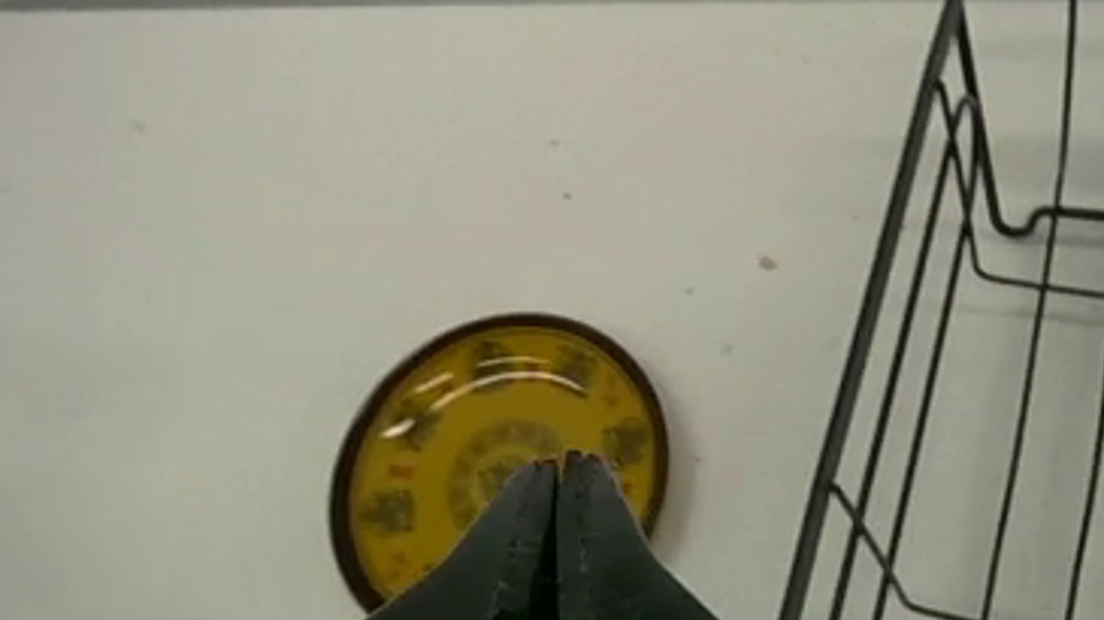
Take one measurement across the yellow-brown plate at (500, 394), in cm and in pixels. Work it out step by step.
Actual span ≈ 14.7 cm
Edge pixels: (334, 489), (657, 399)
Apparent span = √((657 − 334)² + (489 − 399)²) = 335 px
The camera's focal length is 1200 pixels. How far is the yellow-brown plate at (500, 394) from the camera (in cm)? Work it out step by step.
Depth = focal length × actual span / apparent span = 1200 × 14.7 / 335 = 52.7 cm
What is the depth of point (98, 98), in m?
0.719
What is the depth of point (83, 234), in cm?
66.6
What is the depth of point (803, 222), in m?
0.525
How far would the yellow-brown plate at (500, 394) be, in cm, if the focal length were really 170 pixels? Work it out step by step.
Depth = focal length × actual span / apparent span = 170 × 14.7 / 335 = 7.5 cm
